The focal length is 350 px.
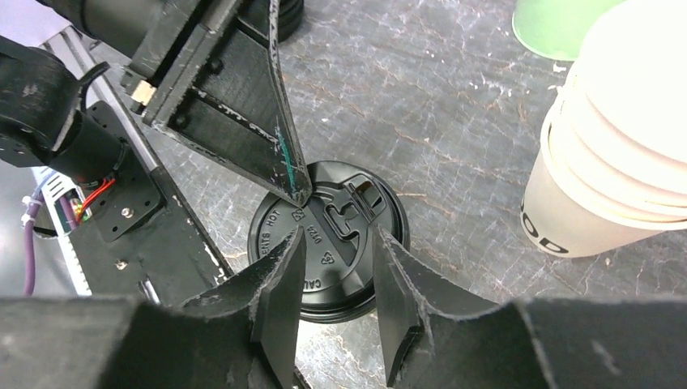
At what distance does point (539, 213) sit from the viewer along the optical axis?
0.736ft

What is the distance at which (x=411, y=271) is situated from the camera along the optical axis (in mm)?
95

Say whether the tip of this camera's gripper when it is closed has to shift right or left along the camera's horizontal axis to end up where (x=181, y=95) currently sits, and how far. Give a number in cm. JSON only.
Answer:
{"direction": "left", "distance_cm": 6.8}

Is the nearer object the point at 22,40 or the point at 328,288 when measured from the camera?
the point at 328,288

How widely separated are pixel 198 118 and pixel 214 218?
195mm

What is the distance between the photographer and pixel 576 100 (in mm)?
147

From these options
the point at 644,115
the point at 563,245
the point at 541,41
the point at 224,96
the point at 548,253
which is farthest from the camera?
the point at 541,41

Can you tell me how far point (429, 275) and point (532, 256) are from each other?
0.21 meters

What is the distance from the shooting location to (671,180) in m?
0.13

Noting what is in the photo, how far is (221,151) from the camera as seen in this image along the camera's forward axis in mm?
171

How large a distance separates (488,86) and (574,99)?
0.666 feet

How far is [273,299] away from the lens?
80 mm

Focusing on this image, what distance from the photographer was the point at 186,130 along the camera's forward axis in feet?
0.54

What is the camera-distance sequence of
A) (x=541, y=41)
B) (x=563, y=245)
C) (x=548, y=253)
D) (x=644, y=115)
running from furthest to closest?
(x=541, y=41), (x=548, y=253), (x=563, y=245), (x=644, y=115)

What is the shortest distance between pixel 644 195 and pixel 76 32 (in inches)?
28.04

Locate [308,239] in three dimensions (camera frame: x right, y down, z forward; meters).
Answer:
(-0.018, 0.023, 0.184)

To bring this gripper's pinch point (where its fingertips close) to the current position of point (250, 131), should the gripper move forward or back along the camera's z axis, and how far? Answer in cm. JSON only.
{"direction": "forward", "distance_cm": 2.4}

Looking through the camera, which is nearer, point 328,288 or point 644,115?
point 644,115

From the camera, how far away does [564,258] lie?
26.1 cm

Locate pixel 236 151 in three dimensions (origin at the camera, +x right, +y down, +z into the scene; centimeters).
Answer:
(-5.2, -2.2, 17.3)

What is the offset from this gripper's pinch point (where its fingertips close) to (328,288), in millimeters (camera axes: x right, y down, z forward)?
(-5, 29, 23)

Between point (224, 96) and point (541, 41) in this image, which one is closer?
point (224, 96)

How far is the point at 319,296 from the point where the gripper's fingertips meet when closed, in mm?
41

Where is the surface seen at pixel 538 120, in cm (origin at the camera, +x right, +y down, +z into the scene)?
(17.6, -6.7, 31.1)

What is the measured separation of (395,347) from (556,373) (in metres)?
0.06

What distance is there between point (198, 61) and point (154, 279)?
248 millimetres

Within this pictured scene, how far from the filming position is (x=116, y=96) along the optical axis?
0.45 meters
